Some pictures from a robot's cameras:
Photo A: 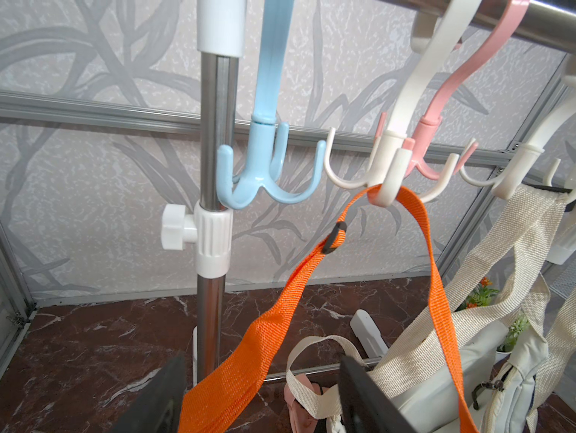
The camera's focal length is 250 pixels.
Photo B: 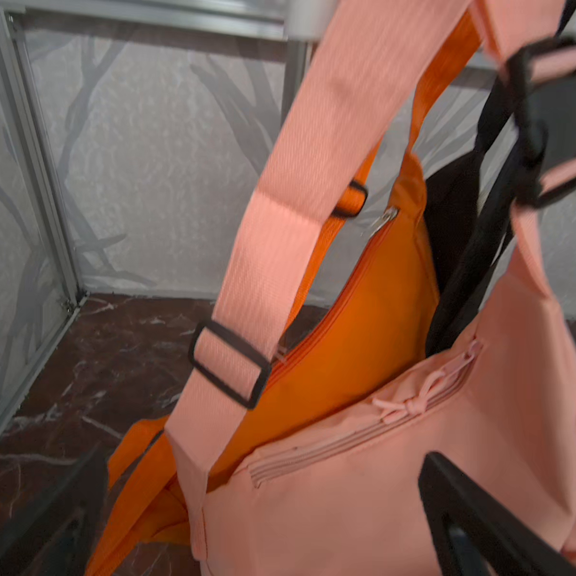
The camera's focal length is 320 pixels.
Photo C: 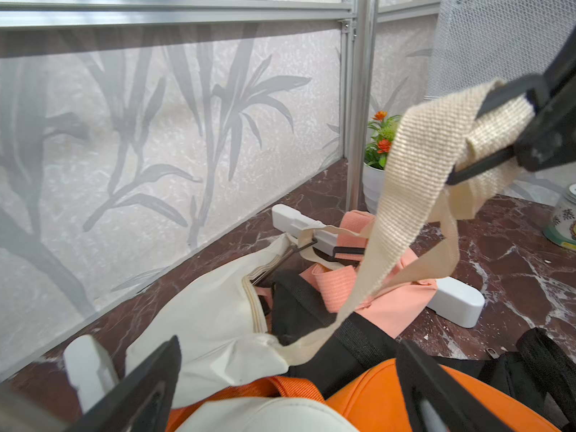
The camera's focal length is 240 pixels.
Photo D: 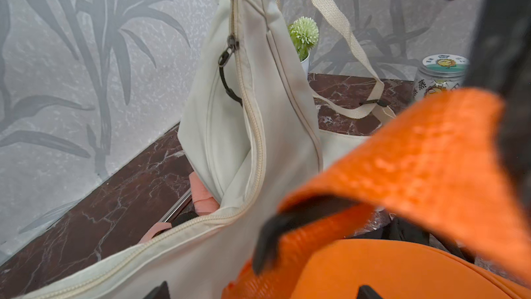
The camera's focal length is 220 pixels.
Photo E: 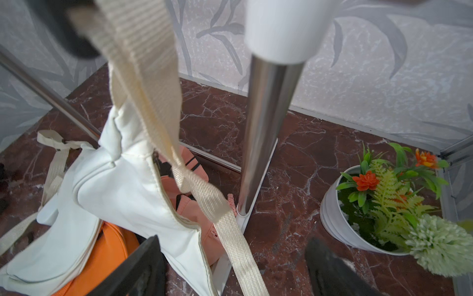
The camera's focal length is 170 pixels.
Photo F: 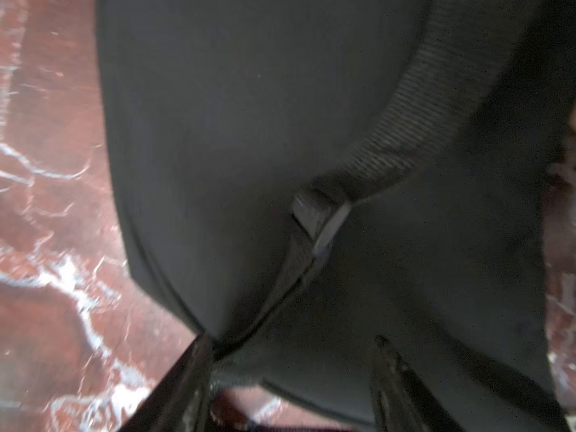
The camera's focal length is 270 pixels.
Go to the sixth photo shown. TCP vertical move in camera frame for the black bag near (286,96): up
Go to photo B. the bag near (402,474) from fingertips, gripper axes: right: 9.8 cm, down: 12.3 cm and forward: 8.3 cm
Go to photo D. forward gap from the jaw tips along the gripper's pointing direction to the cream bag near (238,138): 12.3 cm
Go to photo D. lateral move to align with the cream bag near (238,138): left: 2.1 cm
